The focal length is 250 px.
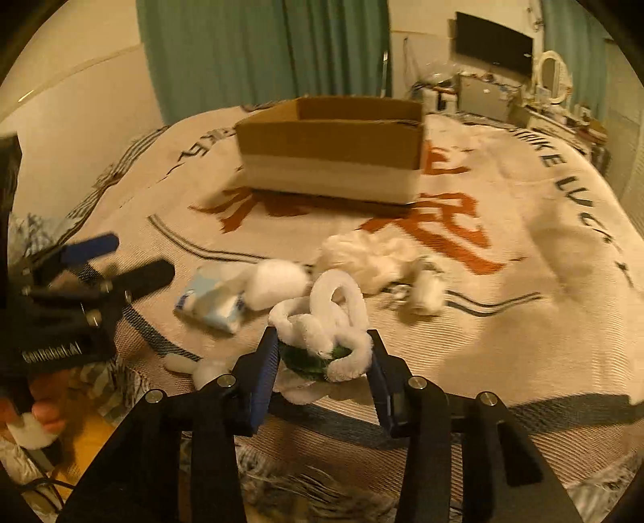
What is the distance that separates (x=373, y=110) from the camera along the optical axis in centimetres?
32.6

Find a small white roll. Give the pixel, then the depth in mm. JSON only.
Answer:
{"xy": [426, 293], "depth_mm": 173}

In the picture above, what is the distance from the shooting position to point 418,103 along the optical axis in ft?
0.966

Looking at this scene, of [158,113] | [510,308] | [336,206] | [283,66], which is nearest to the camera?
[510,308]

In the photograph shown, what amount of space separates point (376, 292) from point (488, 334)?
0.326 ft

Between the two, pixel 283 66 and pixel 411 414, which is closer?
pixel 411 414

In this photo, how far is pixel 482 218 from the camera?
9.82 inches

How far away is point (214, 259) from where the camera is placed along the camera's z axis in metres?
0.259

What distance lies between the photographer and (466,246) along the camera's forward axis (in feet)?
0.735

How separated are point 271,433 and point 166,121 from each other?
1.277 meters

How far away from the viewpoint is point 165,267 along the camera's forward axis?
0.390ft

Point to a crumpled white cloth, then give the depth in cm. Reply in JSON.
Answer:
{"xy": [366, 253], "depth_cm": 18.1}

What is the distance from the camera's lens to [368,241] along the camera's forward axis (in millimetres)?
204

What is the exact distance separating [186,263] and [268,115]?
0.229 meters

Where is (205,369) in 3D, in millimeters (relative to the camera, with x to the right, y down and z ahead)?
(-87, 74, 161)

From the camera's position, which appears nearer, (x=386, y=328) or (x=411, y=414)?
(x=411, y=414)

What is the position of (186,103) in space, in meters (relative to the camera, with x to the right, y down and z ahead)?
(-0.688, -0.851, 0.912)

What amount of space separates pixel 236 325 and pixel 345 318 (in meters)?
0.109

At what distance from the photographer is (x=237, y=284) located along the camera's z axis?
198 mm
